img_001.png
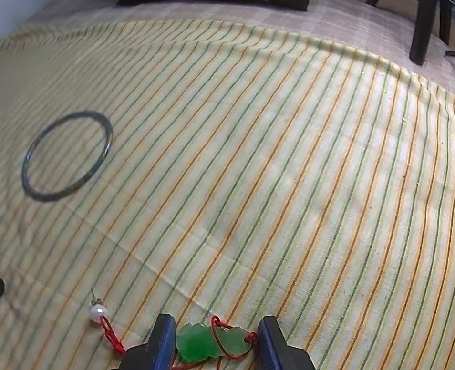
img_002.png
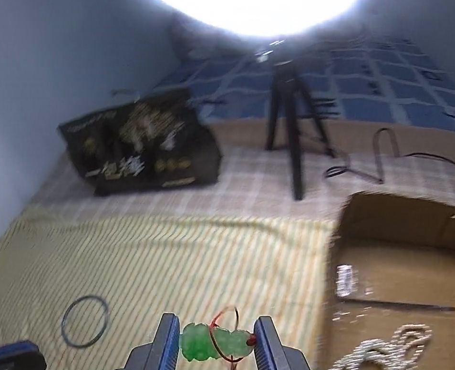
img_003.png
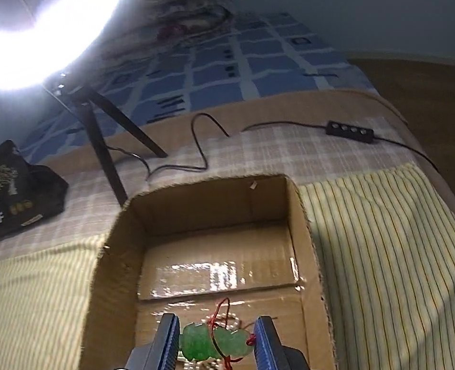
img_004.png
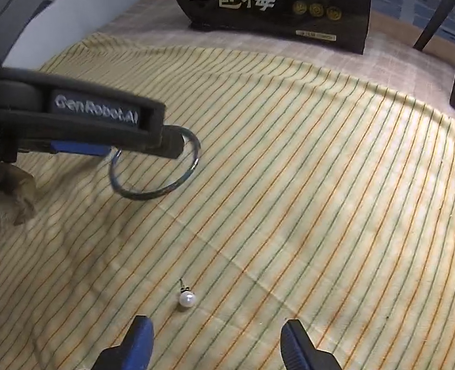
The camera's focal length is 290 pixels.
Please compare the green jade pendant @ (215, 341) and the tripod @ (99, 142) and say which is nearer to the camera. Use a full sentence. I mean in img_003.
For the green jade pendant @ (215, 341) versus the tripod @ (99, 142), closer to the camera is the green jade pendant.

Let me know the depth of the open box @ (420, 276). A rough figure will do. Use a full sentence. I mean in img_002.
The open box @ (420, 276) appears at a camera distance of 24 centimetres.

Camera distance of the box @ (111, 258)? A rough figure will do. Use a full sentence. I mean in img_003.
From the lens, the box @ (111, 258) is about 25 centimetres away.

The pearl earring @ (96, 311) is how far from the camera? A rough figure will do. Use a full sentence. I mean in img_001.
The pearl earring @ (96, 311) is at a depth of 12 centimetres.

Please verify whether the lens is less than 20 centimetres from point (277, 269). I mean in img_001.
Yep

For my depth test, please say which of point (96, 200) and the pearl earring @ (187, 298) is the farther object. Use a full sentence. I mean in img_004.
Between point (96, 200) and the pearl earring @ (187, 298), the more distant from the lens is point (96, 200).

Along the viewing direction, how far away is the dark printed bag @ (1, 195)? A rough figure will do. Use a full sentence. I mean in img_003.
The camera is separated from the dark printed bag @ (1, 195) by 37 centimetres.

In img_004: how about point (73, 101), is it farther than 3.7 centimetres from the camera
Yep

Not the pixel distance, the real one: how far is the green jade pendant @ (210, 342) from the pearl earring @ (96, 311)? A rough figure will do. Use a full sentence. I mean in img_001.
The distance of the green jade pendant @ (210, 342) from the pearl earring @ (96, 311) is about 6 centimetres.

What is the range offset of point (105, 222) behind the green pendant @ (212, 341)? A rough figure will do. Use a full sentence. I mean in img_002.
Relative to the camera, point (105, 222) is deeper than the green pendant @ (212, 341) by 29 centimetres.

